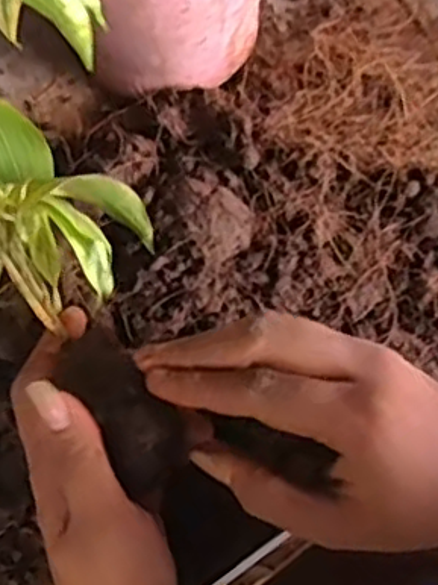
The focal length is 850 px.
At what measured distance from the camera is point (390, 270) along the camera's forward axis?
0.481m

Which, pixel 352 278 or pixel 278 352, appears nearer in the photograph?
pixel 278 352

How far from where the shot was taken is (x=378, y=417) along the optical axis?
316mm

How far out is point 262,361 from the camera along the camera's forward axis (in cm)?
33.4

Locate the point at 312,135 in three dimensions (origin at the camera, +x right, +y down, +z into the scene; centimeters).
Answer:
(5.0, -8.5, 48.2)

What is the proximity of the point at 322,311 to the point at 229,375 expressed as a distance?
0.143m

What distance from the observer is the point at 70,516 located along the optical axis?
327mm

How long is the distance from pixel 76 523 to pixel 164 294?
14.5 centimetres

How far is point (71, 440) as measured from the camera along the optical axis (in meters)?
0.327

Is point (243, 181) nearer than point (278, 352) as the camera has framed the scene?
No

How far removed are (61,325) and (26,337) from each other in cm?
3.1

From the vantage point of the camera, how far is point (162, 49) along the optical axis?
470 millimetres

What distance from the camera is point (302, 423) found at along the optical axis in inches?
12.74

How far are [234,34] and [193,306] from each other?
0.165m

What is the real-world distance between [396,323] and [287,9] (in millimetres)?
227

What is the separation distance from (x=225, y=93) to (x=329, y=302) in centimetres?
13.4

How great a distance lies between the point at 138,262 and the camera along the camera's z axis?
44.1cm

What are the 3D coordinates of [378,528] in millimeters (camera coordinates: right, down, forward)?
(63, 94, 339)

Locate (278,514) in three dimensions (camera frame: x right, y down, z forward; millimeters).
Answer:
(24, 90, 342)

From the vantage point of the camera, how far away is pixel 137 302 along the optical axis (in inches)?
17.03
